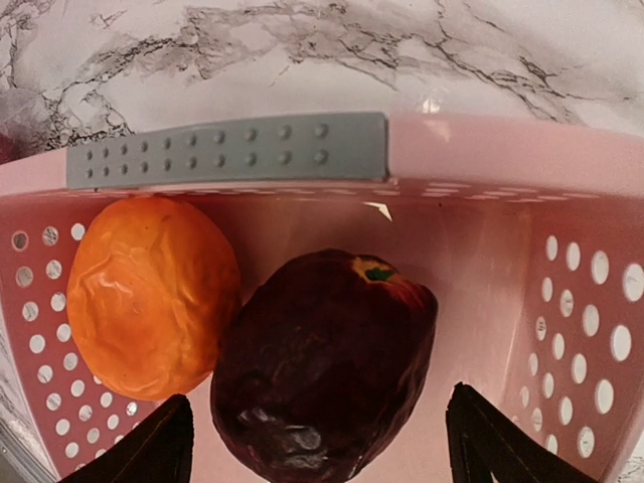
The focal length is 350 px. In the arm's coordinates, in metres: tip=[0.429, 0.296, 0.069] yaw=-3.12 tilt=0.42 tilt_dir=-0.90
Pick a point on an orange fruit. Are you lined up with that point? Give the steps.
Orange fruit: at (151, 296)
Spot straight below the gripper: (317, 414)
Offset right in the picture ≈ -0.056 m
Offset up in the picture ≈ 0.032 m
Picture right, in the arm's axes = (cos(yaw), sin(yaw)) = (cos(-3.12), sin(-3.12)) = (-1.000, -0.022)
Picture up, in the arm's axes = (-sin(yaw), cos(yaw)) = (0.022, -1.000)
Move = offset right * picture right + offset up * picture up = -0.056 * (-1.000, -0.022) + 0.032 * (0.022, -1.000) = (0.057, -0.031) m
Target = tip + move = (0.429, 0.296) + (0.057, -0.031) = (0.486, 0.265) m
Length of the move = sqrt(0.057^2 + (-0.031)^2) = 0.065 m
Lined up (within 0.02 m)? 0.065 >= 0.02, so no
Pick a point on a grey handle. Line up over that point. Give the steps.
Grey handle: at (230, 151)
Spot straight below the gripper: (317, 414)
Offset right in the picture ≈ -0.007 m
Offset up in the picture ≈ 0.072 m
Picture right, in the arm's axes = (cos(yaw), sin(yaw)) = (cos(-3.12), sin(-3.12)) = (-1.000, -0.022)
Picture up, in the arm's axes = (-sin(yaw), cos(yaw)) = (0.022, -1.000)
Move = offset right * picture right + offset up * picture up = -0.007 * (-1.000, -0.022) + 0.072 * (0.022, -1.000) = (0.009, -0.072) m
Target = tip + move = (0.429, 0.296) + (0.009, -0.072) = (0.438, 0.224) m
Length of the move = sqrt(0.009^2 + (-0.072)^2) = 0.073 m
Lined up to begin with (within 0.02 m)? 0.073 >= 0.02, so no
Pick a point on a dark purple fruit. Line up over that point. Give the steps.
Dark purple fruit: at (322, 362)
Spot straight below the gripper: (317, 414)
Offset right in the picture ≈ 0.003 m
Offset up in the picture ≈ 0.022 m
Picture right, in the arm's axes = (cos(yaw), sin(yaw)) = (cos(-3.12), sin(-3.12)) = (-1.000, -0.022)
Picture up, in the arm's axes = (-sin(yaw), cos(yaw)) = (0.022, -1.000)
Move = offset right * picture right + offset up * picture up = 0.003 * (-1.000, -0.022) + 0.022 * (0.022, -1.000) = (-0.003, -0.022) m
Target = tip + move = (0.429, 0.296) + (-0.003, -0.022) = (0.426, 0.274) m
Length of the move = sqrt((-0.003)^2 + (-0.022)^2) = 0.022 m
Lined up to begin with (within 0.02 m)? 0.022 >= 0.02, so no
